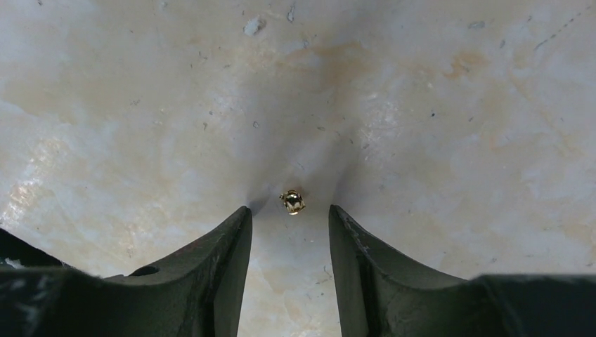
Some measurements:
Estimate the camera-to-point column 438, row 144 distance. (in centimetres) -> About 13.5 cm from the camera.
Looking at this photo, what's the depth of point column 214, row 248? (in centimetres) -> That's 9.0 cm.
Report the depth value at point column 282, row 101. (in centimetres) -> 12.9 cm.
